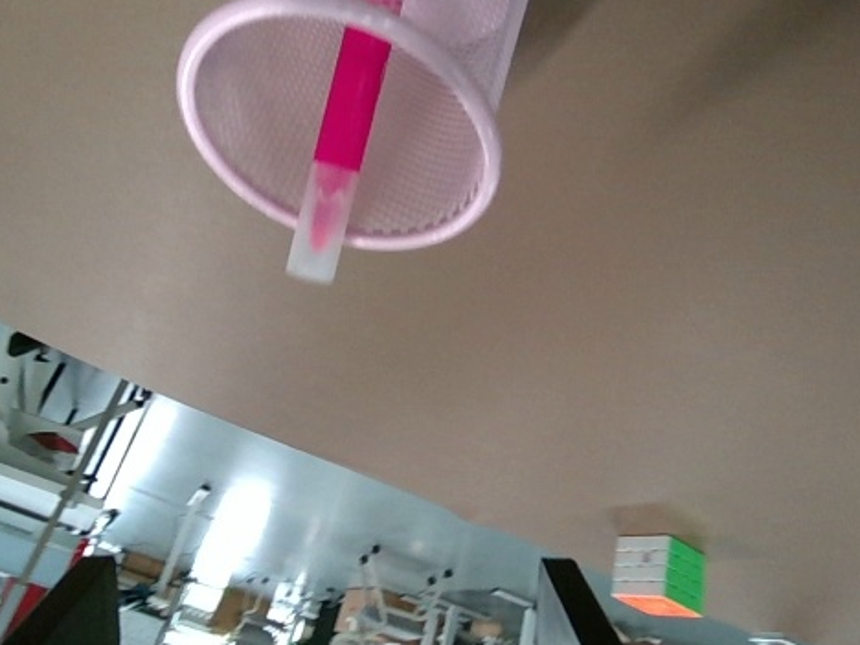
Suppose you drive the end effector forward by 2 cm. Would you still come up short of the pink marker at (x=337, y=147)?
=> Yes
